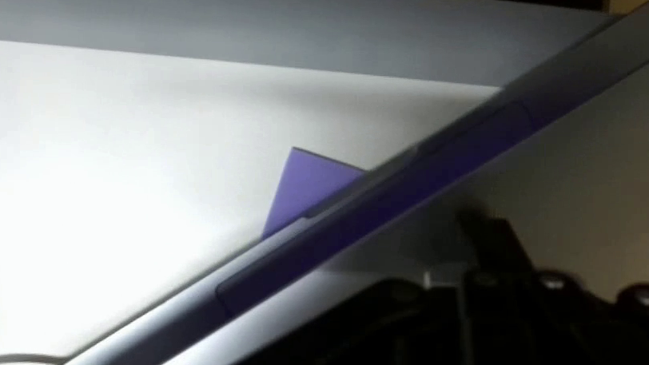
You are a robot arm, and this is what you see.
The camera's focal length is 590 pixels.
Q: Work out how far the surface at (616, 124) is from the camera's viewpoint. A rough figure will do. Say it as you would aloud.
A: Seventeen centimetres.
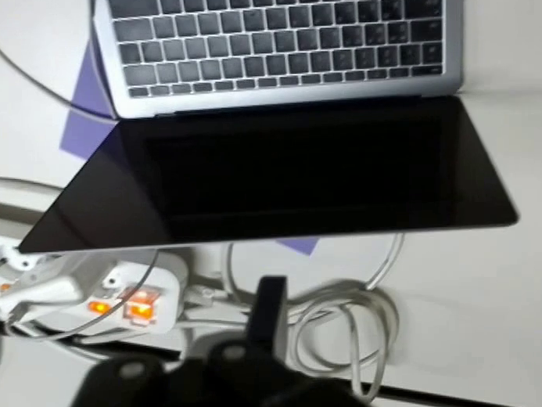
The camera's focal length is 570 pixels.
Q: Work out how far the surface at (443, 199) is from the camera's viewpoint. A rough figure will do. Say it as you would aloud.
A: Thirty-five centimetres.
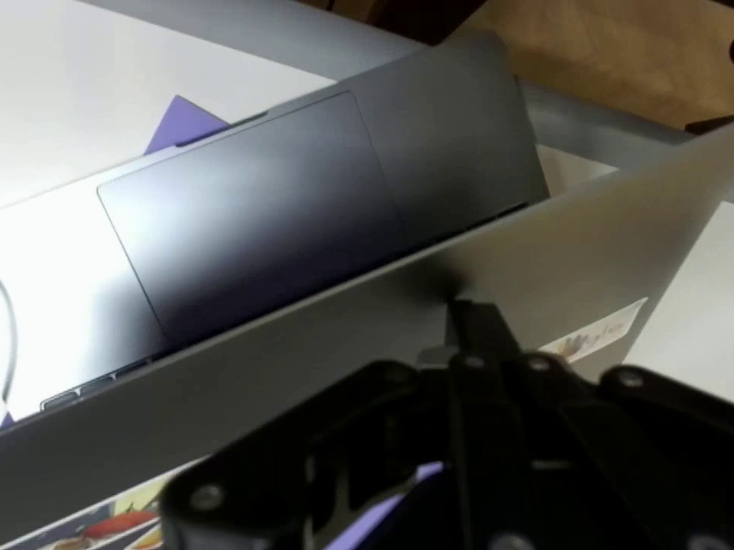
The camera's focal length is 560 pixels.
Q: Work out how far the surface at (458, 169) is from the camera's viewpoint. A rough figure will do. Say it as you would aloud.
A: Thirty-one centimetres.
